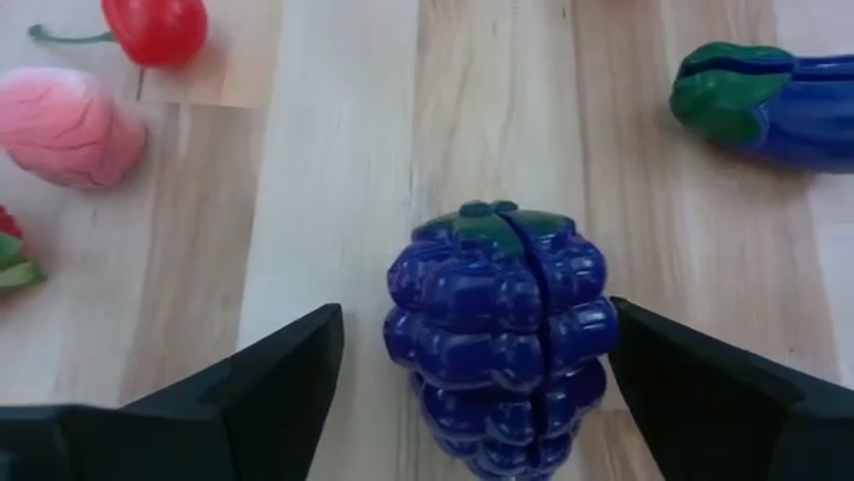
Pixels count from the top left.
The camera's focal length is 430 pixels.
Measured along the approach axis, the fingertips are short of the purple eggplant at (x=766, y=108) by 0.030 m.
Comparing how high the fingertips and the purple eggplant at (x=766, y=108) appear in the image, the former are lower.
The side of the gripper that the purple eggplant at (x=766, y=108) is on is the right.
